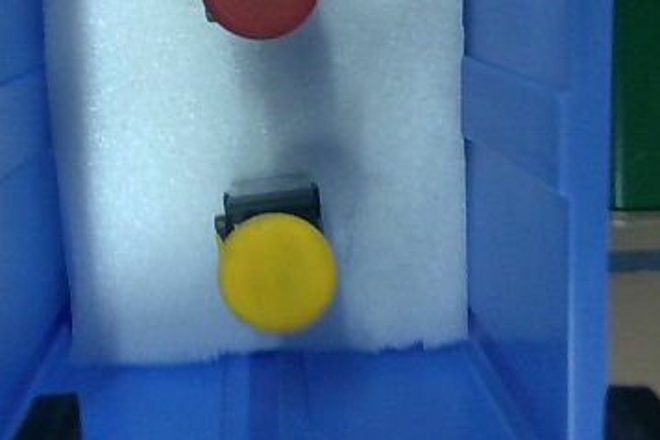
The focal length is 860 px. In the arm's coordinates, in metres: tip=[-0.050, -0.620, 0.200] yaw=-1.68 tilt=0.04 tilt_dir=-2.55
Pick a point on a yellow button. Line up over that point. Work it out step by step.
Yellow button: pixel (278, 274)
Where the gripper would land: (295, 219)
Offset right in the picture ~ -0.006 m
Offset up in the picture ~ -0.018 m
Picture right, in the arm's axes = (cos(yaw), sin(yaw)) = (cos(-1.68), sin(-1.68)) = (-0.109, -0.994)
Picture up, in the arm's axes = (-sin(yaw), cos(yaw)) = (0.994, -0.109)
Move = offset right * picture right + offset up * picture up = -0.006 * (-0.109, -0.994) + (-0.018) * (0.994, -0.109) = (-0.017, 0.008) m
New position = tip + move = (-0.050, -0.620) + (-0.017, 0.008) = (-0.067, -0.612) m
Length of the move = sqrt((-0.017)**2 + 0.008**2) = 0.019 m
Already lined up (within 0.02 m)? 0.019 < 0.02, so yes
